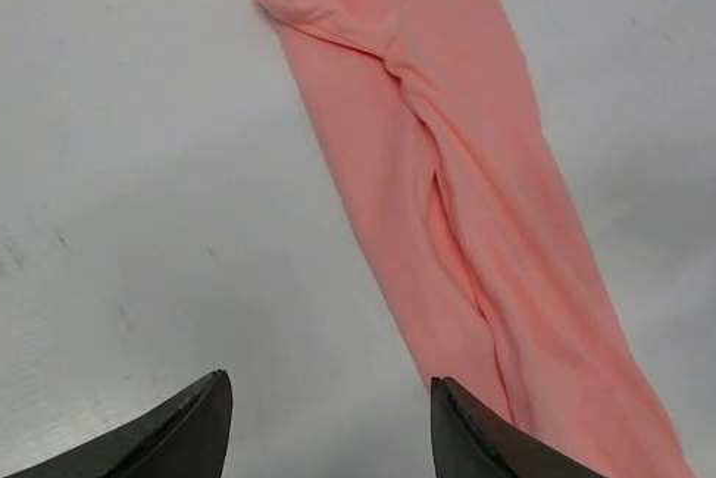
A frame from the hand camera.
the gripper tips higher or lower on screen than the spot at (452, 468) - Higher
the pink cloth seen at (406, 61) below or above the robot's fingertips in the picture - Above
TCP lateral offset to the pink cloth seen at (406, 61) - Right by 4 centimeters
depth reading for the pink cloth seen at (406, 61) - 42 centimeters
